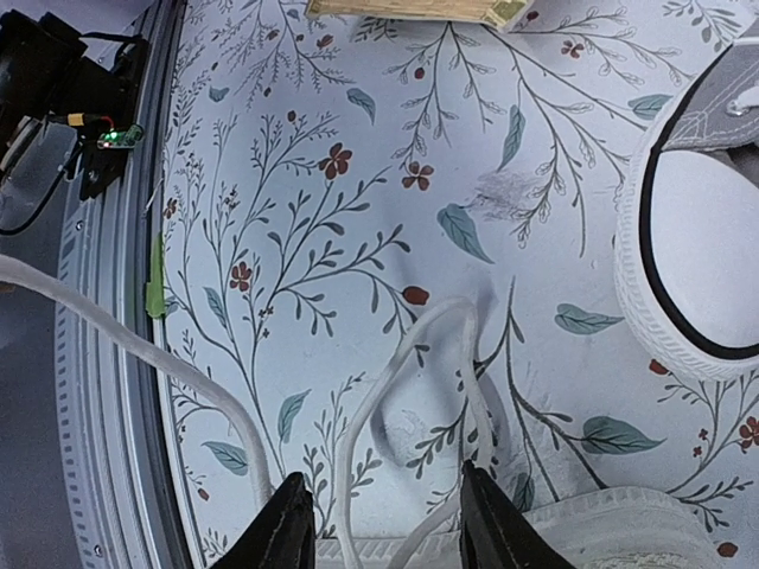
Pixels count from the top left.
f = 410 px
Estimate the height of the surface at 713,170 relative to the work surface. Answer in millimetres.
Approx. 42 millimeters

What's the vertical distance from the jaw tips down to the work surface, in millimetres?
Approx. 58 millimeters

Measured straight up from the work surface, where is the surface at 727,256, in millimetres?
Approx. 43 millimeters

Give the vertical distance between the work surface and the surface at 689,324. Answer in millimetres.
Approx. 41 millimeters

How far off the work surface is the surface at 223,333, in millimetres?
Approx. 0 millimeters

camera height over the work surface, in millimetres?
Approx. 154 millimeters

